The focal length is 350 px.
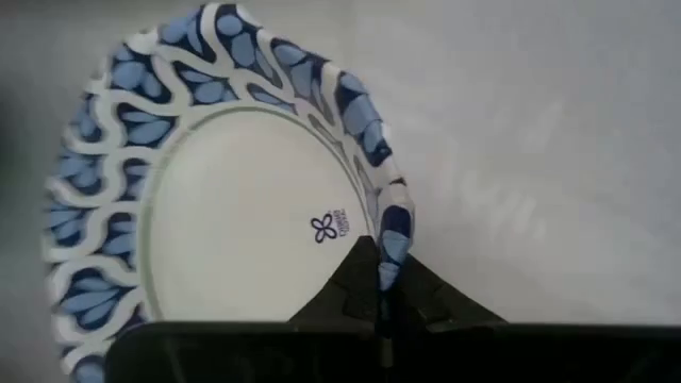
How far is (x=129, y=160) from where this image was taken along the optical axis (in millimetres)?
155

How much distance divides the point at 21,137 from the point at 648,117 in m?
0.369

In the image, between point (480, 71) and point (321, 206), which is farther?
point (480, 71)

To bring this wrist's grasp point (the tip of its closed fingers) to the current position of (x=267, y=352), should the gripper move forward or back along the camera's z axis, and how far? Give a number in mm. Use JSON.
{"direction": "back", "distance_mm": 75}

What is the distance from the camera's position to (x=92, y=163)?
0.151 meters

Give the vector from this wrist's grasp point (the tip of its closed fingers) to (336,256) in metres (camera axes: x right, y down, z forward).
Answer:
(-0.013, 0.008, 0.032)

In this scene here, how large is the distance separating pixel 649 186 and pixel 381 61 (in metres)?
0.162

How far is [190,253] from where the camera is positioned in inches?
6.16

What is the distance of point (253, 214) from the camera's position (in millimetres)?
153

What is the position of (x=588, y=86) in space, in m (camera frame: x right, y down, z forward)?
(0.135, -0.058, 0.186)

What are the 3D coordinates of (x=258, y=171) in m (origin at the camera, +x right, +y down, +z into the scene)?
(-0.037, -0.009, 0.153)

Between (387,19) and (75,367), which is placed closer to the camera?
(75,367)

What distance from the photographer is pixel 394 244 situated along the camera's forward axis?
0.278ft

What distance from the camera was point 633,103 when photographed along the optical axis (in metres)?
0.187

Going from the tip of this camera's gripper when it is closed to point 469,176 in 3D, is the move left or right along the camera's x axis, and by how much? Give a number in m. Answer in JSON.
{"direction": "right", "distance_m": 0.060}

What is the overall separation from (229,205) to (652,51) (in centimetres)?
23.9

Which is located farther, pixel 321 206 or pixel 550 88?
pixel 550 88

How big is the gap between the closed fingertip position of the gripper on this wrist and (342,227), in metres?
0.034

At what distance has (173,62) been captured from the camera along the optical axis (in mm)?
142

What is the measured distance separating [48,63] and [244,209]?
17.7cm

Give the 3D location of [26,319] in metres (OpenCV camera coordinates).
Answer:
(-0.189, 0.076, 0.203)

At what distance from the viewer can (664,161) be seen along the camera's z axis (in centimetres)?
18.6

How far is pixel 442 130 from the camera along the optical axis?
0.616ft

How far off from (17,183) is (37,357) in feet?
0.347

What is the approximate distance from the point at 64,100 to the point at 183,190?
4.97 inches
